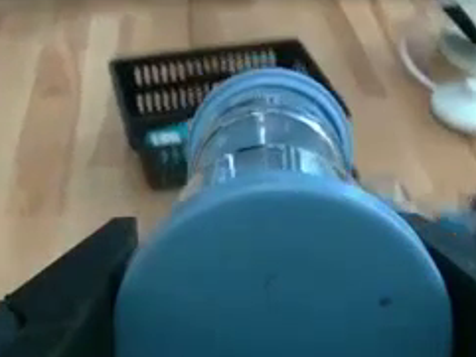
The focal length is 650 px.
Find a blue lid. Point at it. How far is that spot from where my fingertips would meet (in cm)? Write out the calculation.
Where the fingertips would meet: at (278, 250), depth ≈ 10.9 cm
Blue lid: at (283, 312), depth ≈ 8.0 cm
Forward = object depth − fingertip depth = 8.0 − 10.9 = -2.9 cm
Right of the fingertips ≈ -0.2 cm
Down from the fingertips ≈ 0.3 cm
Total distance = √(forward² + right² + down²) = √((-2.9)² + (-0.2)² + 0.3²) = 2.9 cm
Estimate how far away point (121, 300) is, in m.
0.081
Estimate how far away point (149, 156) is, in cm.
43.4
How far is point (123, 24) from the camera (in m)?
0.643
